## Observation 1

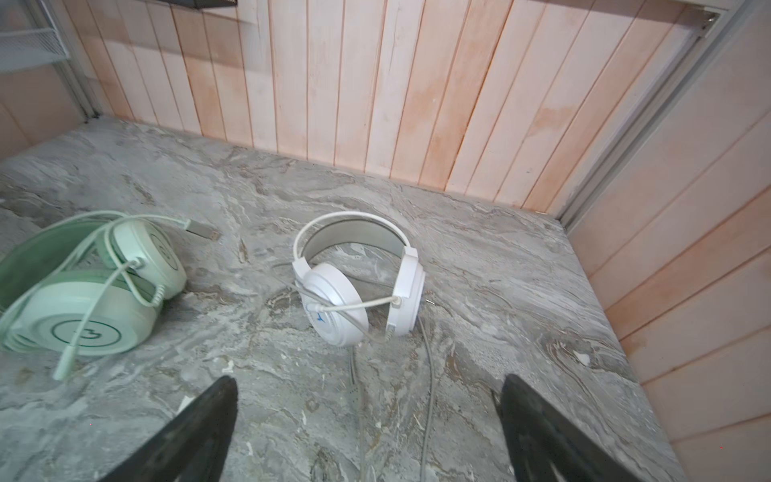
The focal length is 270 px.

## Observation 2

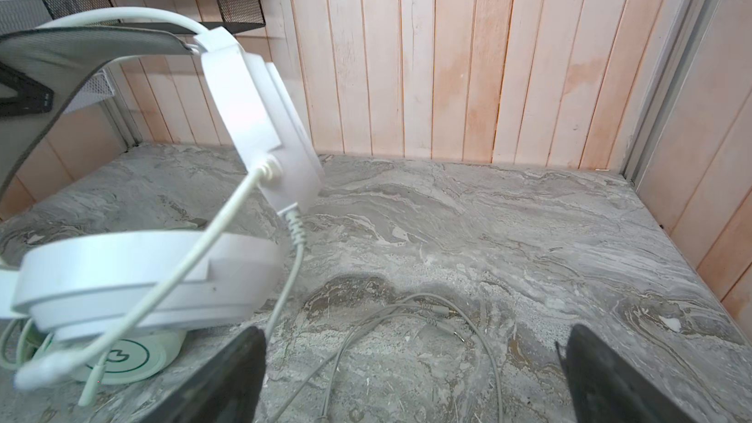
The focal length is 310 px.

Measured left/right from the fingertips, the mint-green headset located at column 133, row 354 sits 0.272 m left.
